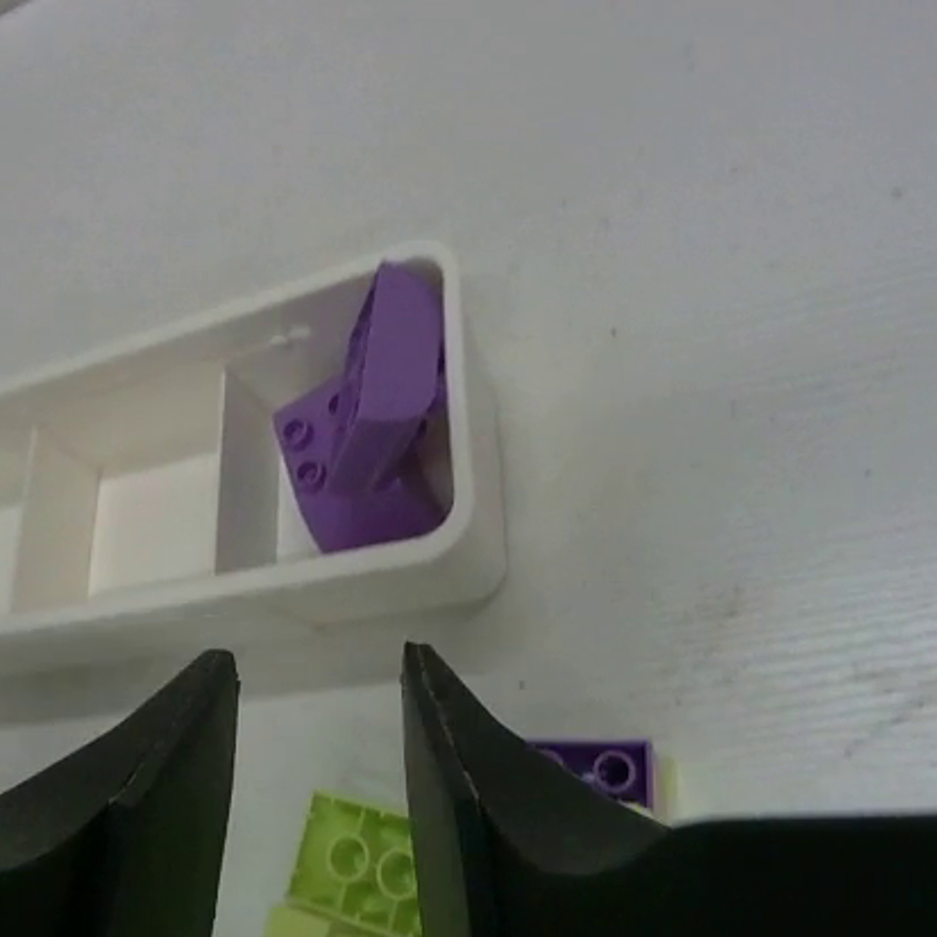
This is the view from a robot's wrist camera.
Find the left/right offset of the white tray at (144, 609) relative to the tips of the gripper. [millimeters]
left: 53
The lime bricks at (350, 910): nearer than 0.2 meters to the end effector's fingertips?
yes
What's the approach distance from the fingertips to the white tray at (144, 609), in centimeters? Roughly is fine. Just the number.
7
